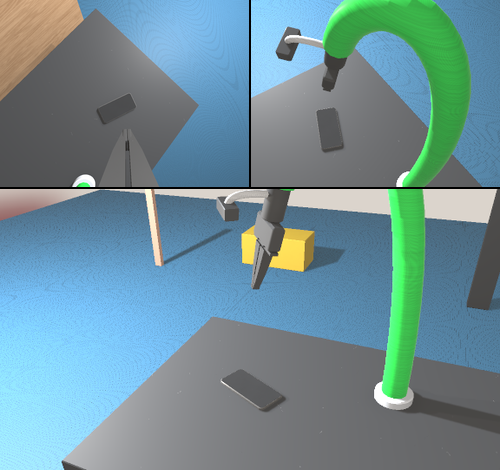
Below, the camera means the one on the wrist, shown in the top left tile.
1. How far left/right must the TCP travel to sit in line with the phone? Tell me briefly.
From here, 3.8 cm to the left.
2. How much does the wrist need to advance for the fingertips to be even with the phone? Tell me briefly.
Around 26.9 cm to go.
